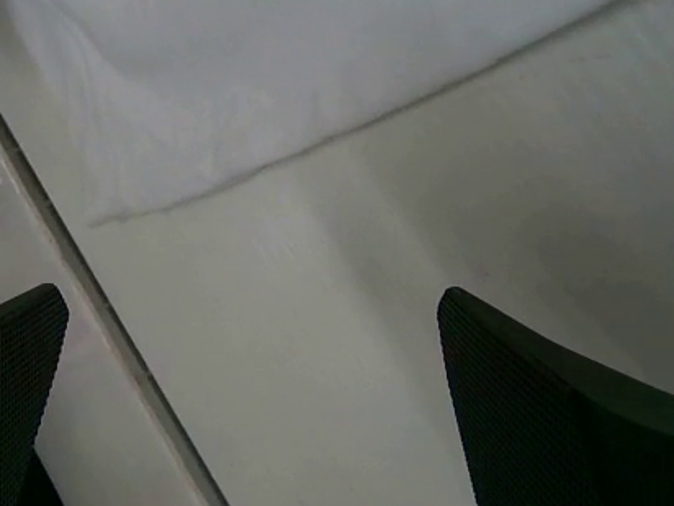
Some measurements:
Seen from the camera, the spot at (349, 133) lies at a depth of 8.0 in.
The range from the camera to the spot at (172, 462) is 18.0 in.
Between the spot at (58, 82) and the spot at (180, 148), the one more in the foreground is the spot at (180, 148).
The Euclidean distance from the spot at (180, 148) to the spot at (625, 318) measures 7.7 in.
